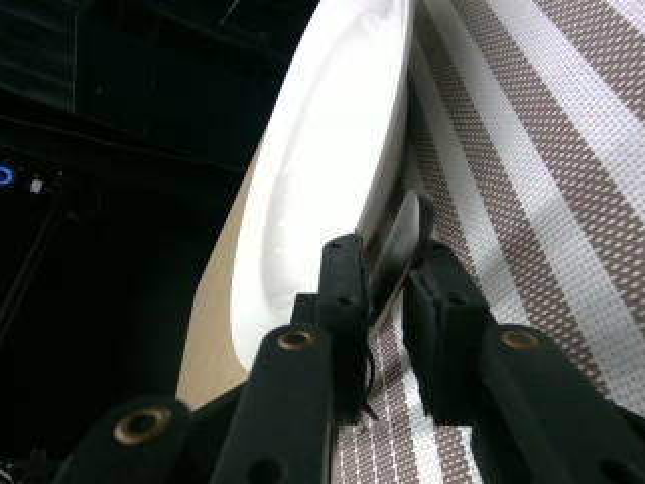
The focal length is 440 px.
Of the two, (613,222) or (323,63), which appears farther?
(323,63)

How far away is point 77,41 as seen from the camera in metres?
1.803

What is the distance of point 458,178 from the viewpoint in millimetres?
154

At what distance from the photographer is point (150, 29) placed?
6.221ft

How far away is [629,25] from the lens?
0.340 feet

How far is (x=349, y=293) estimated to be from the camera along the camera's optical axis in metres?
0.084

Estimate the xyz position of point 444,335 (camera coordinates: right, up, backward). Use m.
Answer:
(0.022, -0.017, -0.076)

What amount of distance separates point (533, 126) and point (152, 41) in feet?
6.859

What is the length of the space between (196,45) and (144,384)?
1401 millimetres

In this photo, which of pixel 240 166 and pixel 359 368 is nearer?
pixel 359 368

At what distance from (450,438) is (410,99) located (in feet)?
0.484

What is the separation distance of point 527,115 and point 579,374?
9.3cm

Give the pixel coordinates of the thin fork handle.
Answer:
(406, 226)

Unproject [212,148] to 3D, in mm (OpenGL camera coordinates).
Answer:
(-475, 407, -1922)

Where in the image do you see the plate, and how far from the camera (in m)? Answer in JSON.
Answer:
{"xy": [321, 172], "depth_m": 0.274}

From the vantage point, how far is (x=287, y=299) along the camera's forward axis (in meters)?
0.239

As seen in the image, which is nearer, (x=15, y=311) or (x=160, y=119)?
(x=15, y=311)

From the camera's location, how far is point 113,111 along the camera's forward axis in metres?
1.857

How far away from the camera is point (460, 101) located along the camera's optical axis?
165 millimetres
